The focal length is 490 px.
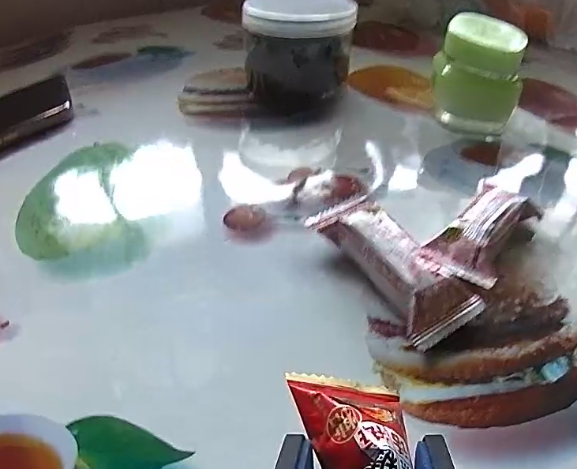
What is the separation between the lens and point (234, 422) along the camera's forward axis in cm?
14.8

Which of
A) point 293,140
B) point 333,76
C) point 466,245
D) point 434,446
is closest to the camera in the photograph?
point 434,446

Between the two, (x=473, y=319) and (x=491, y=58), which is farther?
(x=491, y=58)

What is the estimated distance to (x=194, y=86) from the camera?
12.67 inches

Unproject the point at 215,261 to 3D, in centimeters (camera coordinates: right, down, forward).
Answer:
(-3.1, 1.1, 20.1)

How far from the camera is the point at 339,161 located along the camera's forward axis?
254mm

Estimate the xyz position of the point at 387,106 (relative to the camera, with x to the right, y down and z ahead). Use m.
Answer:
(0.061, -0.084, 0.303)

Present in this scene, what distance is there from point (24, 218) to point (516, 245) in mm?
244

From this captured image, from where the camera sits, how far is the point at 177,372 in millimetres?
162

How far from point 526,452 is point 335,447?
0.08m

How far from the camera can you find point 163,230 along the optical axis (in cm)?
21.5

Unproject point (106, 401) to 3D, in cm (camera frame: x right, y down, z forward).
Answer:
(-6.5, 5.5, 15.3)

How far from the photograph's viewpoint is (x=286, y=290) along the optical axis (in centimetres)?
18.9

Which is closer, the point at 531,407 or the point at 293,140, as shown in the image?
the point at 531,407

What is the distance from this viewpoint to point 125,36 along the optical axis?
1.356 ft

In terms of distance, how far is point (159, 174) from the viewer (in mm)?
246

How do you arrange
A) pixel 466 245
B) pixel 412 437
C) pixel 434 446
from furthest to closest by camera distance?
pixel 466 245
pixel 412 437
pixel 434 446

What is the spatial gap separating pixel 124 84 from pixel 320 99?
144 millimetres

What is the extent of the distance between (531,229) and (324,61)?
159 millimetres

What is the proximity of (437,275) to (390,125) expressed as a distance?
13.9 centimetres

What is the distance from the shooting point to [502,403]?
0.495ft

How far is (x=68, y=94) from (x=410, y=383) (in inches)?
11.30
